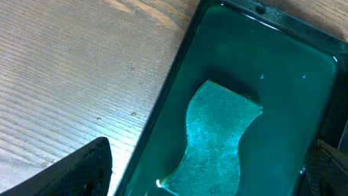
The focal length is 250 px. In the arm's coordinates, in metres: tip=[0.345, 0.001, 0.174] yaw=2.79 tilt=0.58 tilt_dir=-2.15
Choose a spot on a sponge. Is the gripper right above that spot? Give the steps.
Sponge: at (215, 140)
Going straight down, the gripper lands at: (185, 113)
Offset right in the picture: about 0.030 m
Offset up in the picture: about -0.026 m
Picture right, in the arm's axes = (cos(yaw), sin(yaw)) = (cos(2.79), sin(2.79)) = (-0.939, 0.344)
Picture up, in the arm's axes = (-sin(yaw), cos(yaw)) = (-0.344, -0.939)
Move = offset right * picture right + offset up * picture up = 0.030 * (-0.939, 0.344) + (-0.026) * (-0.344, -0.939) = (-0.019, 0.035) m
Target = tip + move = (0.345, 0.001) + (-0.019, 0.035) = (0.326, 0.036) m
Length of the move = sqrt((-0.019)^2 + 0.035^2) = 0.040 m
Lined up (within 0.02 m)? 0.040 >= 0.02, so no
